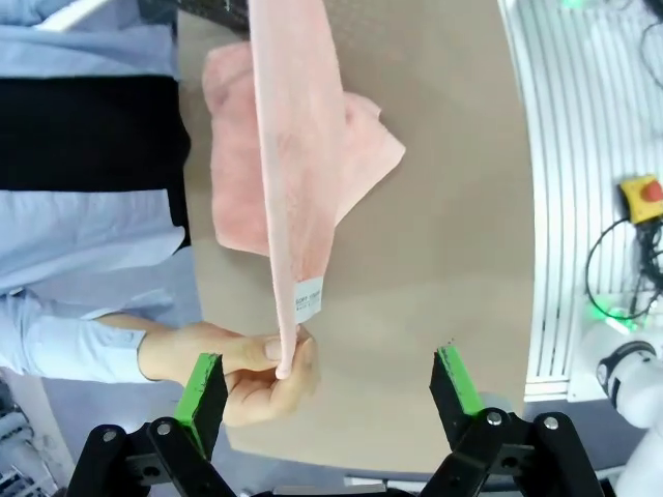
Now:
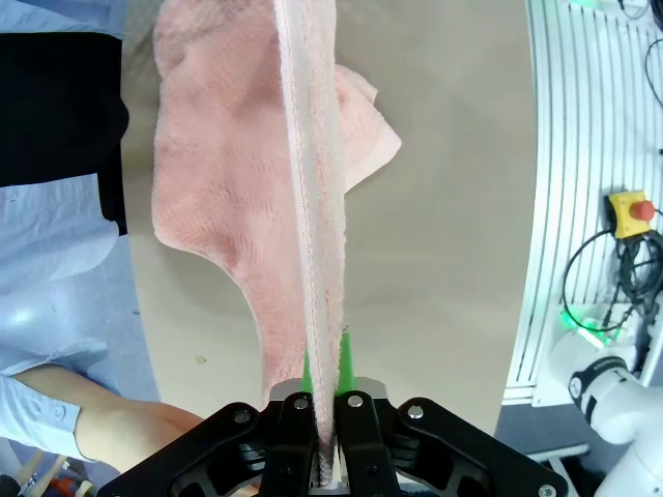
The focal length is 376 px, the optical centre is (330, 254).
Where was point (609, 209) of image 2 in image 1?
[622, 197]
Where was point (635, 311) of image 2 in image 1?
[660, 296]
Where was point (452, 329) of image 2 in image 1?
[467, 312]
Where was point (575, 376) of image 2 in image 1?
[601, 363]
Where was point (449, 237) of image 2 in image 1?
[455, 227]
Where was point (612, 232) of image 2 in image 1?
[629, 219]
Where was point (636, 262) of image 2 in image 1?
[659, 249]
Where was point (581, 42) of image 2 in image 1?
[575, 43]
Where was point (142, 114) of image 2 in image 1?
[200, 143]
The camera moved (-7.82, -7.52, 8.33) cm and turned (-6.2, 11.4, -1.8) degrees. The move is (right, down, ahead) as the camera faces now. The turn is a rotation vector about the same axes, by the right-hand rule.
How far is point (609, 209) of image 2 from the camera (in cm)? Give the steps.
Match in image 1: (622, 197)
Lens distortion: too large to triangulate
Depth by eye: about 57.3 cm
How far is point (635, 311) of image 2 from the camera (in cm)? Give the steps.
Match in image 1: (660, 296)
Lens distortion: too large to triangulate
Depth by eye: about 59.1 cm
